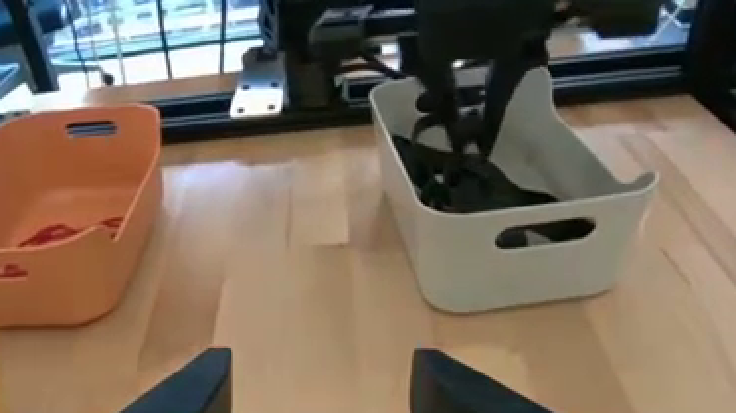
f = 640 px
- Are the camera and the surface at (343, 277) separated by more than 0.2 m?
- Yes
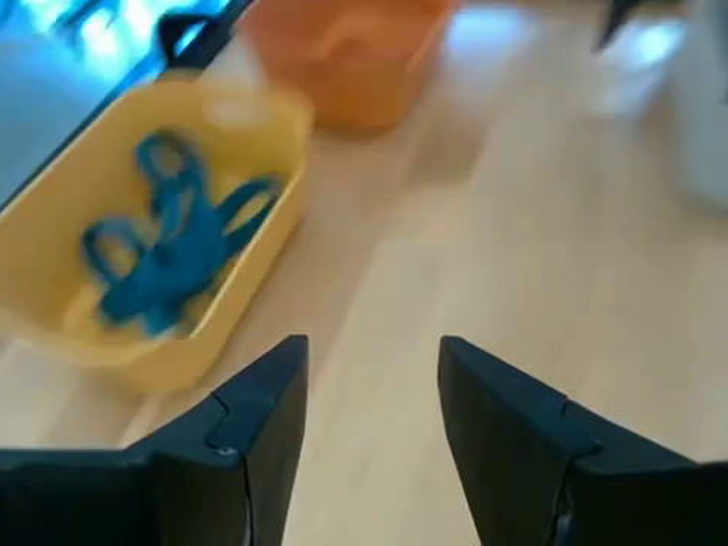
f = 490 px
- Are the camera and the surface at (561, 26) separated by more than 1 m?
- No
